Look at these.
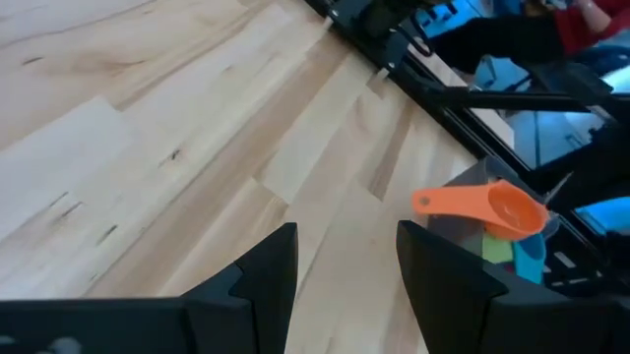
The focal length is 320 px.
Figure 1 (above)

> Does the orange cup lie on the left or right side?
Right.
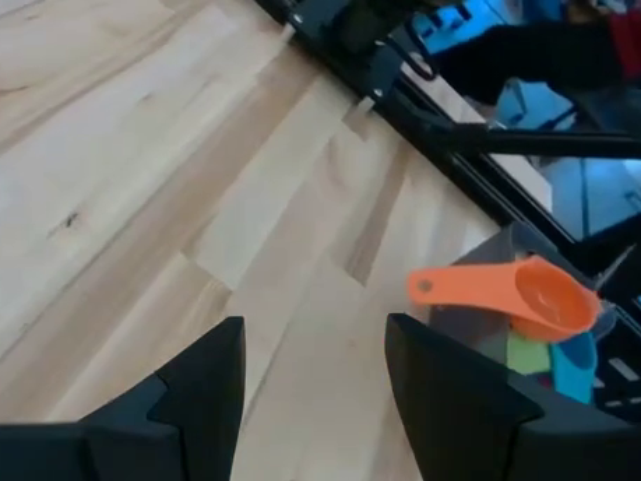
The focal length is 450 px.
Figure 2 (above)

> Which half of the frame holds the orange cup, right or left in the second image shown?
Right.
